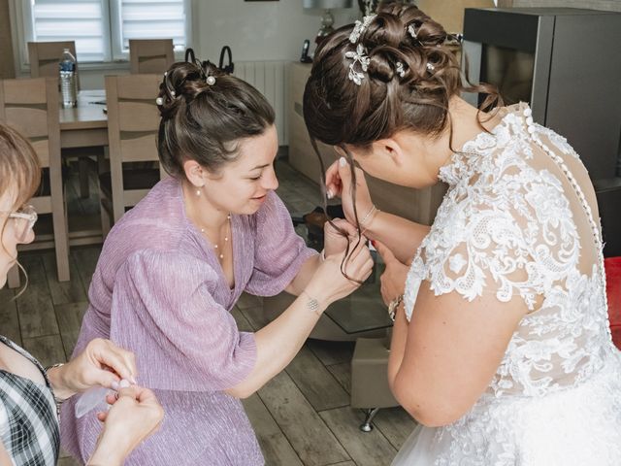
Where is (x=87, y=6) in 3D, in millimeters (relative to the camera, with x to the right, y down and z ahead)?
(-1604, -1632, 5902)

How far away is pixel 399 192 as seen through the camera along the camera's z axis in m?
3.89

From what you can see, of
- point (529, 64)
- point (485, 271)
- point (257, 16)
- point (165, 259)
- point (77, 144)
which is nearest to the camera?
point (485, 271)

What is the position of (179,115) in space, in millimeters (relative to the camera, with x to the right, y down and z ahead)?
(-259, -234, 1625)

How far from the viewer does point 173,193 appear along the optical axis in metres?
1.66

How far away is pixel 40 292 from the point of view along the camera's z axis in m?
3.88

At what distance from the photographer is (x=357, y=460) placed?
2535mm

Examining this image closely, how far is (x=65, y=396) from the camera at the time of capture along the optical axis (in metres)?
1.33

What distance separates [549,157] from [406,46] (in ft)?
0.91

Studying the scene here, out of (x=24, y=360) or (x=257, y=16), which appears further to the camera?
(x=257, y=16)

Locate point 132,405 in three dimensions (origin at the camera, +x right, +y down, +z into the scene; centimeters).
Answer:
(-24, 23, 112)

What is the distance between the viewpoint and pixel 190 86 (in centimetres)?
160

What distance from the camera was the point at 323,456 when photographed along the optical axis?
256cm

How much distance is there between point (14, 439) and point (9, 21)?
17.2ft

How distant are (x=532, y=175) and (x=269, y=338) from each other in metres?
0.61

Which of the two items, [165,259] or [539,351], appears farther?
[165,259]

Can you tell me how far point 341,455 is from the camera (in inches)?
101

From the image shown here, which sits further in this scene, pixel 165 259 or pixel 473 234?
pixel 165 259

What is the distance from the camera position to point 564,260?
1.15 metres

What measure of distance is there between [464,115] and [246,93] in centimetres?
52

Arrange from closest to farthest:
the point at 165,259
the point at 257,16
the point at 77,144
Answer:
the point at 165,259 → the point at 77,144 → the point at 257,16

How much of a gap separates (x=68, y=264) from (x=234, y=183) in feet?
8.65

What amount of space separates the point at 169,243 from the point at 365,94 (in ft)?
1.80
